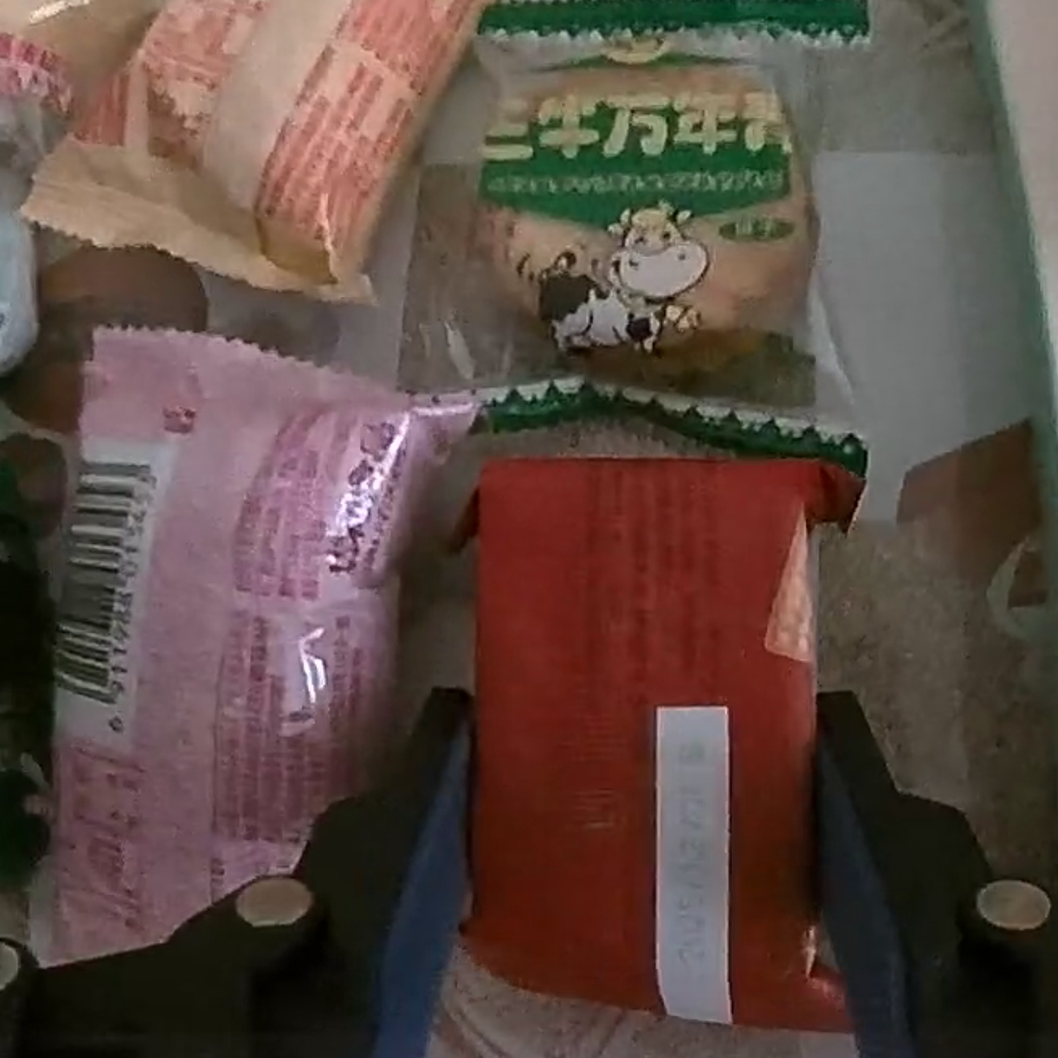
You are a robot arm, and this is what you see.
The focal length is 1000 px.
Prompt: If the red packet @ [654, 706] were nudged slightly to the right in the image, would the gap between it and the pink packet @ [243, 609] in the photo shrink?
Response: no

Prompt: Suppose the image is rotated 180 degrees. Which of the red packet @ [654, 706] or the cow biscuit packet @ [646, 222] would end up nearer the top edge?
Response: the red packet

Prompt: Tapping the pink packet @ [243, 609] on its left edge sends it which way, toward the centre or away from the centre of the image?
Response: toward the centre

